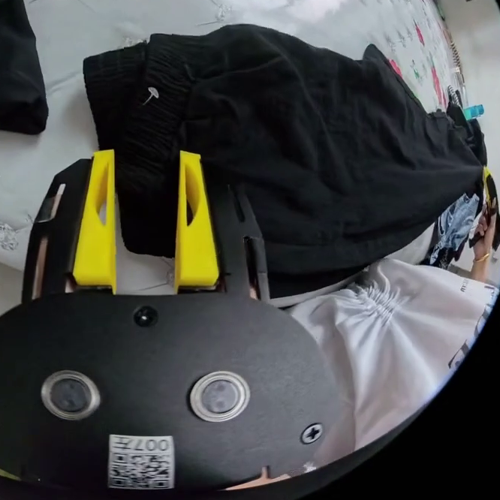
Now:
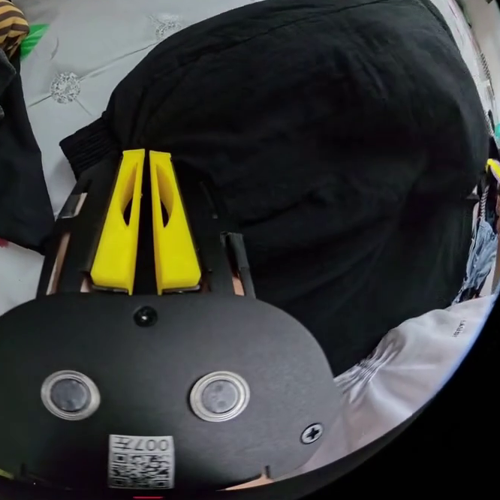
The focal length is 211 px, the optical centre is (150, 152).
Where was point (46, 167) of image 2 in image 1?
[39, 50]
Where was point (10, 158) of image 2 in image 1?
[8, 37]
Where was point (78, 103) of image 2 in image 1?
out of view
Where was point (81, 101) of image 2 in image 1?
out of view
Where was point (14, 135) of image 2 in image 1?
[12, 23]
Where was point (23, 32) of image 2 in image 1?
out of view
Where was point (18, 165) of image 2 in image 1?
[15, 42]
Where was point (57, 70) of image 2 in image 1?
out of view
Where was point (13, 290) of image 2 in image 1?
out of view
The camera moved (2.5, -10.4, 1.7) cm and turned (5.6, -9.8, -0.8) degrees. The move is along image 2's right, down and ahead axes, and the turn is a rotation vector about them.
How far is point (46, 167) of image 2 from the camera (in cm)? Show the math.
Match in image 1: (39, 50)
Lens distortion: too large to triangulate
Estimated depth ≈ 20.0 cm
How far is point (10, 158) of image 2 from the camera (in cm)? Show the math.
Match in image 1: (8, 37)
Lens distortion: too large to triangulate
Estimated depth ≈ 17.9 cm
